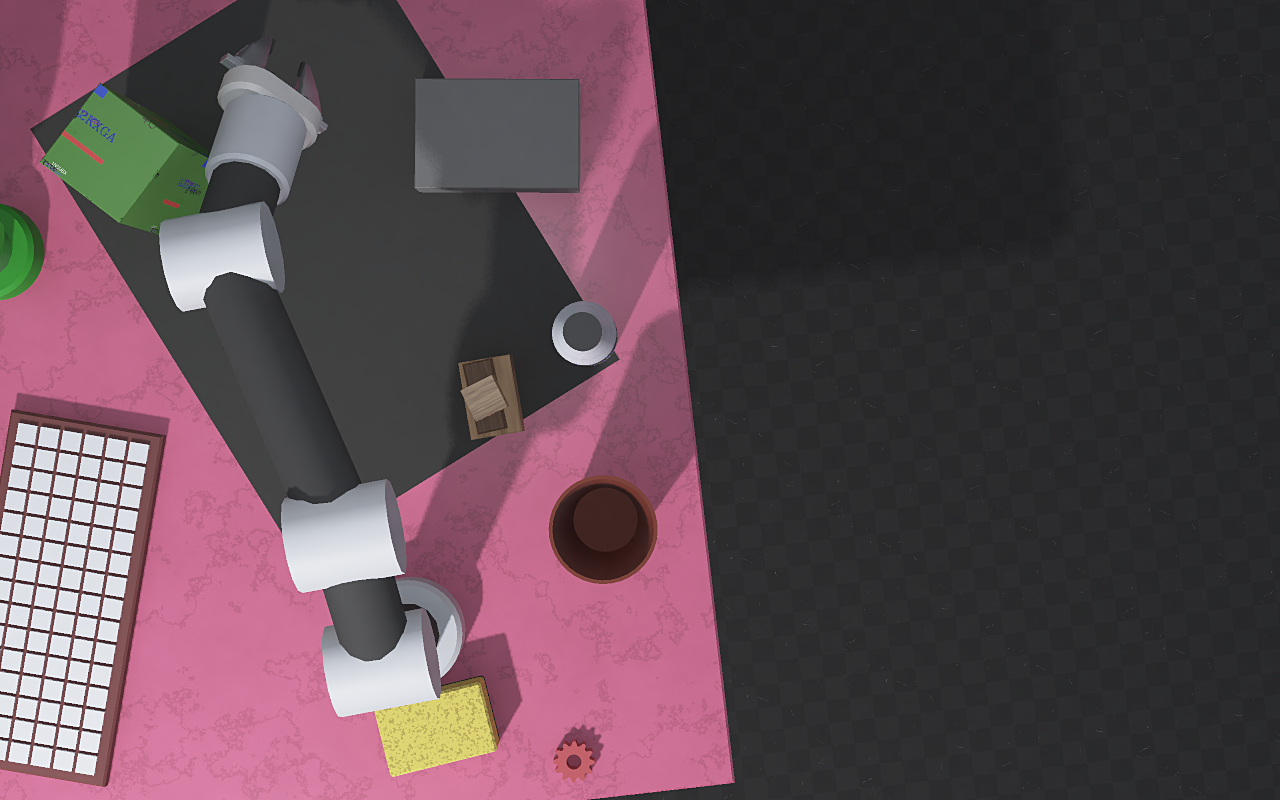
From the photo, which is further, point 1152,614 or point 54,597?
point 1152,614

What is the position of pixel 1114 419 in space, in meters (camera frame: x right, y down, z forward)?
(0.561, 0.023, 2.207)

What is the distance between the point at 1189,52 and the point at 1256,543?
0.58 m

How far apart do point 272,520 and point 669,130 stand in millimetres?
824

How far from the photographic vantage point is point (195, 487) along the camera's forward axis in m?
1.58

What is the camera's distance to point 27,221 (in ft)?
5.12

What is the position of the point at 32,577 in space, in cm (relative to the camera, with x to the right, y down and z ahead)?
(-51.0, 14.9, 156.8)

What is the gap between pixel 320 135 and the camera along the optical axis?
1.58m

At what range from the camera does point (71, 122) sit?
54.48 inches

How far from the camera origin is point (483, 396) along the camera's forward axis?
1499 mm

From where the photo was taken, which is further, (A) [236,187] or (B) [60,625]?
(B) [60,625]

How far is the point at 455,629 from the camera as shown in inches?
61.04

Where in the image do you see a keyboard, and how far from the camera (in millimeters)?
(70, 588), 1568 millimeters

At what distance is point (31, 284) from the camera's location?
5.172 feet

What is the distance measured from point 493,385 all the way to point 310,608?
0.865 ft

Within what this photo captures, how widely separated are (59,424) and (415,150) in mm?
379

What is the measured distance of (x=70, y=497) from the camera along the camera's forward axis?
157.0 centimetres

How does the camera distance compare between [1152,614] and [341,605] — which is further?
[1152,614]

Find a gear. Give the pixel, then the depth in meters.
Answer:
(567, 767), 1.574 meters
